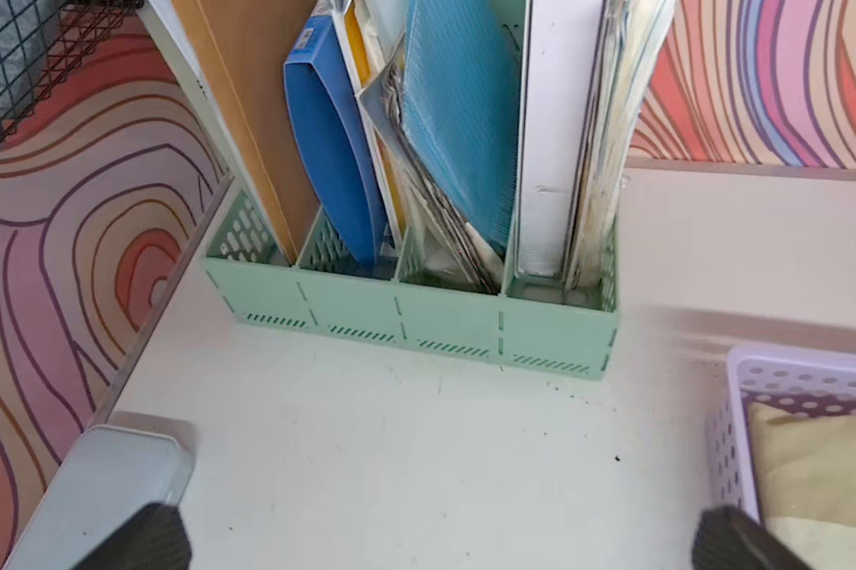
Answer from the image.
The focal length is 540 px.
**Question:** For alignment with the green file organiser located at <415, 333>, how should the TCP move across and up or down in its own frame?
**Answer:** Left 0.6 in; down 7.1 in.

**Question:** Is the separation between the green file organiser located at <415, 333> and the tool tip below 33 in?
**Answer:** Yes.

